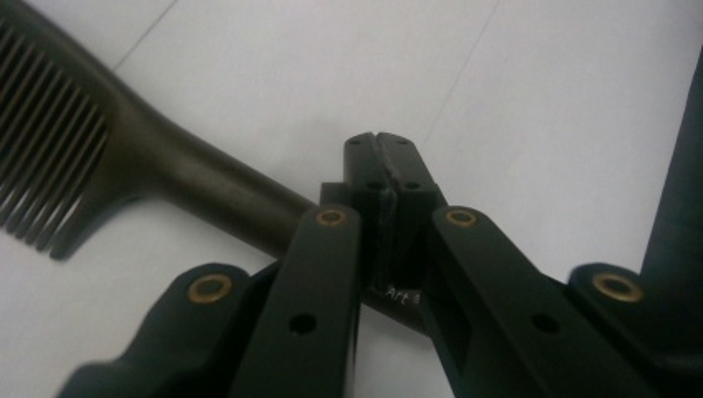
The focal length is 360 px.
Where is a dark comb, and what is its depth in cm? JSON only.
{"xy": [125, 156], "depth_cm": 9.2}
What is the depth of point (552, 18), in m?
0.158
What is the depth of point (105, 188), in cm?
9.3
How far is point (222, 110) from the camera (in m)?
0.110
